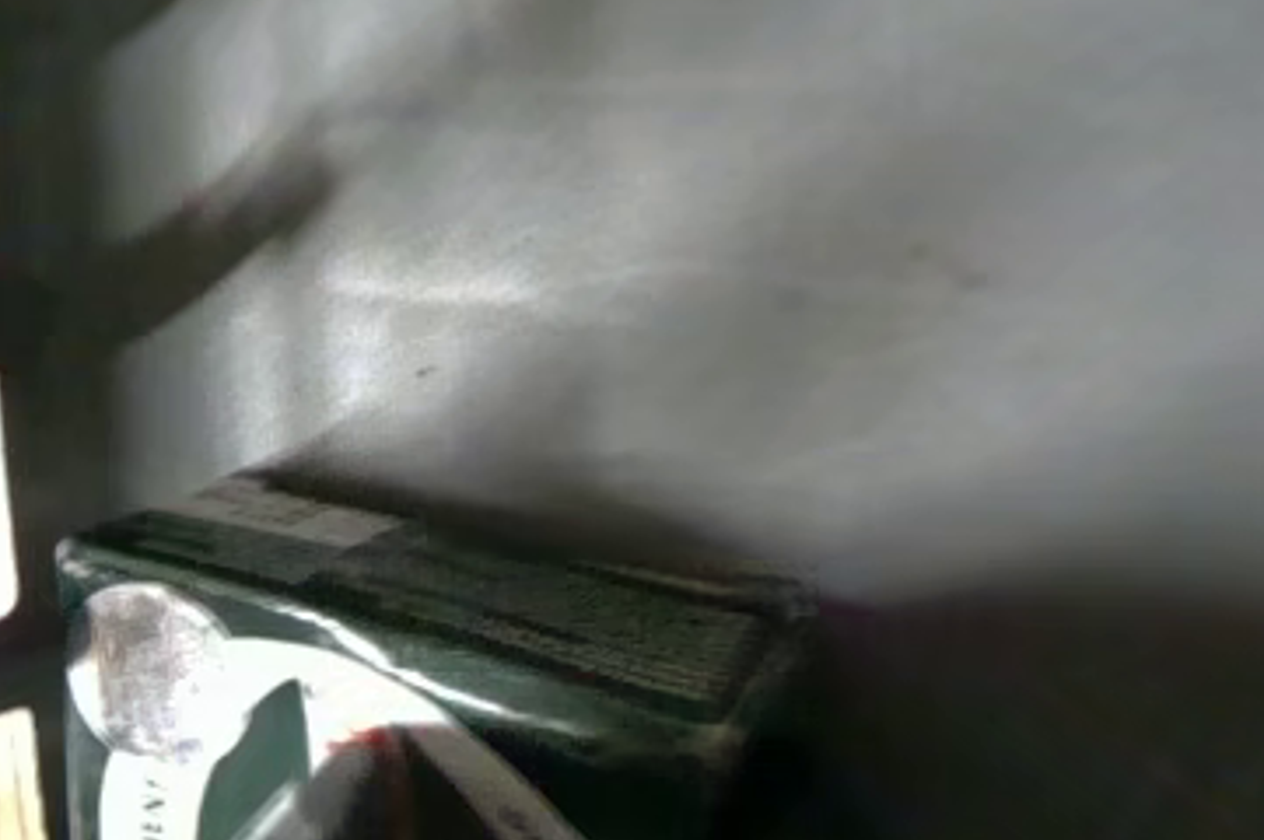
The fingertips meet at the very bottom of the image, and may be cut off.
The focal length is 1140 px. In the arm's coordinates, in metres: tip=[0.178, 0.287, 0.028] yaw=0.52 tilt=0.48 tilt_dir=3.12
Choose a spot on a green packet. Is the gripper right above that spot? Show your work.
Green packet: at (551, 684)
Going straight down, the gripper lands at: (536, 809)
Error right in the picture ≈ 0.004 m
Error up in the picture ≈ 0.016 m
Picture right, in the arm's axes = (cos(yaw), sin(yaw)) = (cos(0.52), sin(0.52)) = (0.868, 0.497)
Picture up, in the arm's axes = (-sin(yaw), cos(yaw)) = (-0.497, 0.868)
Move = error right × picture right + error up × picture up = 0.004 × (0.868, 0.497) + 0.016 × (-0.497, 0.868) = (-0.004, 0.016) m
Goal = tip + move = (0.178, 0.287) + (-0.004, 0.016) = (0.174, 0.303) m
Distance to move = √((-0.004)² + 0.016²) = 0.016 m
Lined up (within 0.02 m)? 0.016 < 0.02, so yes
